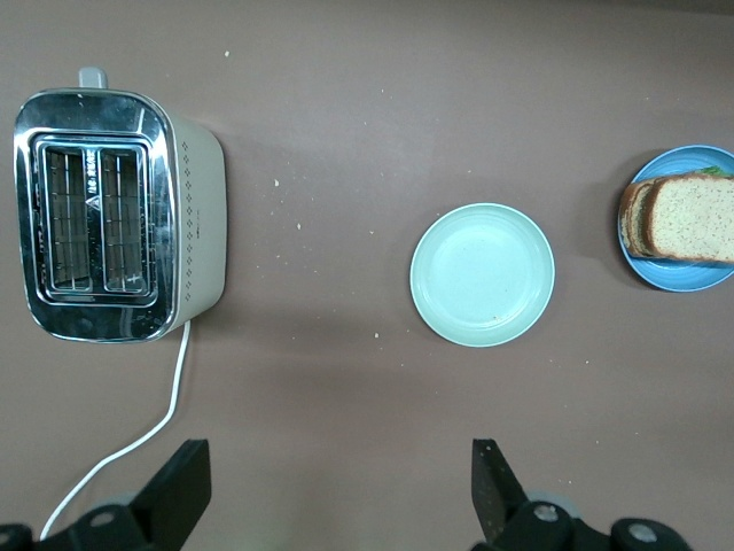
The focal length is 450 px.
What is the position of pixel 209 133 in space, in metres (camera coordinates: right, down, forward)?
(-0.202, -0.183, 0.551)

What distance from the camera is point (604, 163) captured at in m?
0.608

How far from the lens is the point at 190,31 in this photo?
57.1 cm

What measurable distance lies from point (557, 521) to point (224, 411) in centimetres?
61.9

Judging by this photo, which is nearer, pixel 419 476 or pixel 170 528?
pixel 170 528

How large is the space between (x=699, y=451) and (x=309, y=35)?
828mm

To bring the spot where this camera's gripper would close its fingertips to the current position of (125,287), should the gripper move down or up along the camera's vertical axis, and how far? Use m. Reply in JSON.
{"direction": "up", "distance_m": 0.055}

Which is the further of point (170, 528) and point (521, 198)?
point (521, 198)

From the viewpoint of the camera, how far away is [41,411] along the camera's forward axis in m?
0.641

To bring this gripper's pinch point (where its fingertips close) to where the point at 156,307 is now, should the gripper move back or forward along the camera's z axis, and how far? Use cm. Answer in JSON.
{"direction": "forward", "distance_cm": 27.7}

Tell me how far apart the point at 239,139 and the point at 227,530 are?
1.902 ft

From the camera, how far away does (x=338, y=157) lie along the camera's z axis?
59.9 centimetres

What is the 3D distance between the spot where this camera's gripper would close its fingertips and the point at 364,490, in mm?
567

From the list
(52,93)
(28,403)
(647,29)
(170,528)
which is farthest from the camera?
(28,403)

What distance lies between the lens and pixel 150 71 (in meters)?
0.577

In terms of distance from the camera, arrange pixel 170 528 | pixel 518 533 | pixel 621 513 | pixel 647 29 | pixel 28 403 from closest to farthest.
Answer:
pixel 518 533 < pixel 170 528 < pixel 647 29 < pixel 28 403 < pixel 621 513

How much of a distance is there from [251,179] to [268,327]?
8.12 inches

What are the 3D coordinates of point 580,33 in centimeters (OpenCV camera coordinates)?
(27.8, -32.7, 58.4)

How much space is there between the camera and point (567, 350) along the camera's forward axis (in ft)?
2.116

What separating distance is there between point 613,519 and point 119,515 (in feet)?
2.605

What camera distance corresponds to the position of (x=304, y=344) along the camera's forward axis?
0.635 metres

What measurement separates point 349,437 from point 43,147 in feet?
1.684

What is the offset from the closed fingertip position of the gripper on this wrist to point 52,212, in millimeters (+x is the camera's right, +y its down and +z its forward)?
(-301, -128, 265)

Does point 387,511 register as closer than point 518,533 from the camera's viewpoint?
No

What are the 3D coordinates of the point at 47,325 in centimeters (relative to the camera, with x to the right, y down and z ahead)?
(-32.2, 4.5, 43.8)

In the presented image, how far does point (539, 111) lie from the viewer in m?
0.596

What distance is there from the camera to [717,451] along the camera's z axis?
673mm
